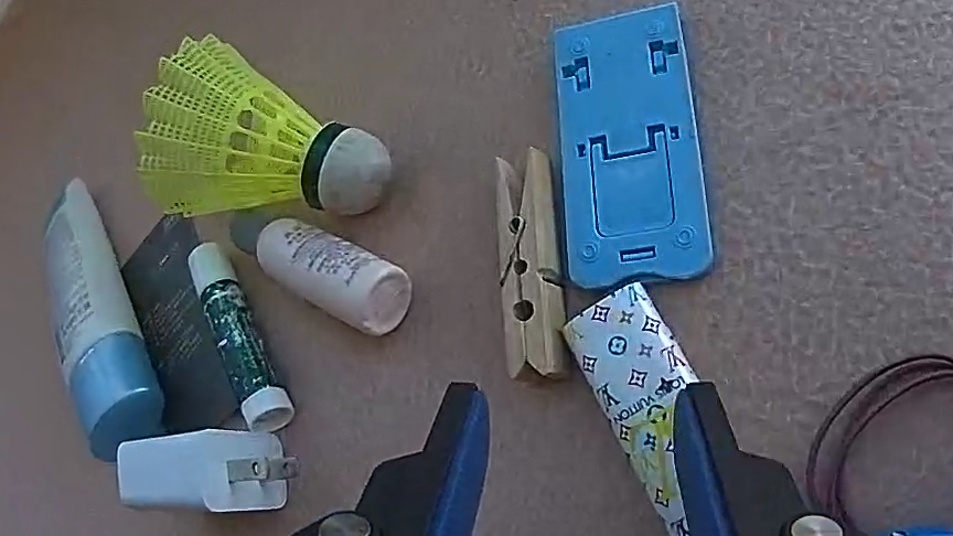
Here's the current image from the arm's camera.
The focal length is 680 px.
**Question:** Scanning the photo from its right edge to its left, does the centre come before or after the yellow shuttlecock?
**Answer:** before

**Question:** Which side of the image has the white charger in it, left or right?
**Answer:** left

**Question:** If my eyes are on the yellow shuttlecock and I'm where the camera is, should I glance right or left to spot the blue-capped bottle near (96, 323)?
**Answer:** left

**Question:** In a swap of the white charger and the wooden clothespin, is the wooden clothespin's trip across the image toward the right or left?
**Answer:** left

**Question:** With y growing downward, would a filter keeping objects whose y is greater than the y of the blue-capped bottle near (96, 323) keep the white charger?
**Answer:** yes

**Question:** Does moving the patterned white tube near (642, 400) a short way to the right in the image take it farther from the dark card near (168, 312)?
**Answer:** yes

